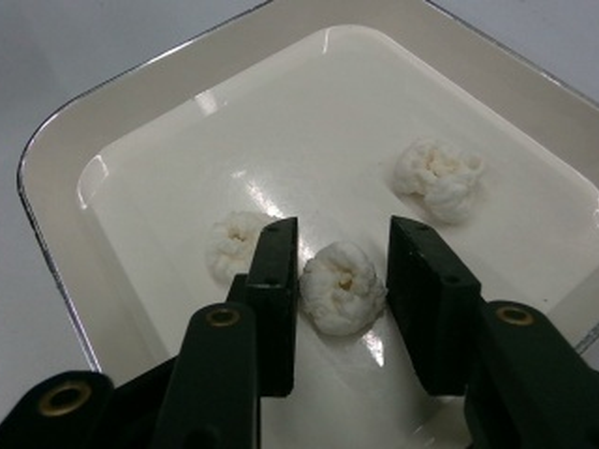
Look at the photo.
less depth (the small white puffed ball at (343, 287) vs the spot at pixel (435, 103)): the small white puffed ball at (343, 287)
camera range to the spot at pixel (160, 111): 0.153 m
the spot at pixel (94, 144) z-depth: 0.145 m
